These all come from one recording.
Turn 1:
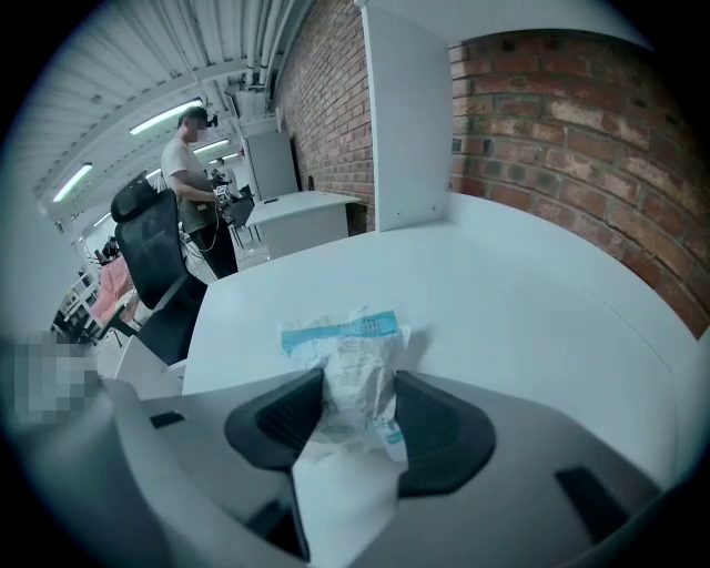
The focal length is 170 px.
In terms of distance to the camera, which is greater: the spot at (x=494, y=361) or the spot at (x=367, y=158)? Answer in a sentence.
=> The spot at (x=367, y=158) is the more distant one.
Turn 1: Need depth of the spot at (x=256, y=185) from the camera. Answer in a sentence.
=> Its depth is about 1.651 m.
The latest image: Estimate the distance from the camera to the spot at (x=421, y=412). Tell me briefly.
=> Looks like 0.069 m.
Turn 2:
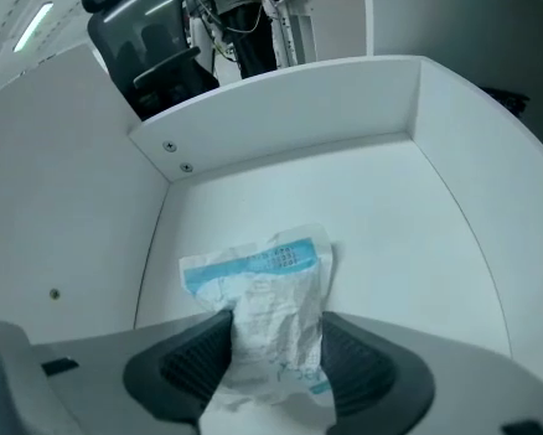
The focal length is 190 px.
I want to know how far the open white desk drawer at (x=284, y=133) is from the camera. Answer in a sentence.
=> The open white desk drawer at (x=284, y=133) sits about 0.190 m away.
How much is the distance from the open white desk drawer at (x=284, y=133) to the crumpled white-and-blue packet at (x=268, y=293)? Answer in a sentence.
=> It comes to 0.162 m.
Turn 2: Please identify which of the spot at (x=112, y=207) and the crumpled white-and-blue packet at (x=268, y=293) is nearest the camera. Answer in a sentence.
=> The crumpled white-and-blue packet at (x=268, y=293) is nearer the lens.
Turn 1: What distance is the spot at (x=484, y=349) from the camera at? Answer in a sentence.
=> The spot at (x=484, y=349) sits about 0.128 m away.
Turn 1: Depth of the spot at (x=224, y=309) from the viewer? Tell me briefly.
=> Estimated at 0.196 m.
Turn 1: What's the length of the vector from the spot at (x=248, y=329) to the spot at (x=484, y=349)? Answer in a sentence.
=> They're about 0.240 m apart.
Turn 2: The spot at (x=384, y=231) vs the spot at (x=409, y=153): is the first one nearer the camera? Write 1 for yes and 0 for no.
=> 1
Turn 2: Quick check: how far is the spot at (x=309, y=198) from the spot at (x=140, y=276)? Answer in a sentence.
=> The distance is about 0.195 m.
